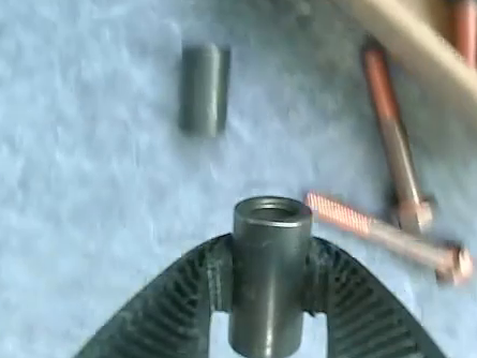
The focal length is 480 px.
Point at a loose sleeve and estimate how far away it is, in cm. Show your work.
Location: (204, 89)
Edges: (200, 135), (206, 44)
Apparent span = √((206 − 200)² + (135 − 44)²) = 91 px
Real span ≈ 3.3 cm
Depth = focal length × real span ÷ apparent span = 480 × 3.3 ÷ 91 = 17.4 cm
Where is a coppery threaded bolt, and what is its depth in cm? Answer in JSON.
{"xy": [397, 149], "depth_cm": 18.9}
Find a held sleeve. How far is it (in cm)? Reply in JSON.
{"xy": [268, 316], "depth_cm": 10.7}
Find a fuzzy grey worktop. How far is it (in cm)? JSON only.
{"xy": [49, 166], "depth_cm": 19.5}
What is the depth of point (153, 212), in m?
0.20
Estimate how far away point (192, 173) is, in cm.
19.8
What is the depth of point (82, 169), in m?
0.20
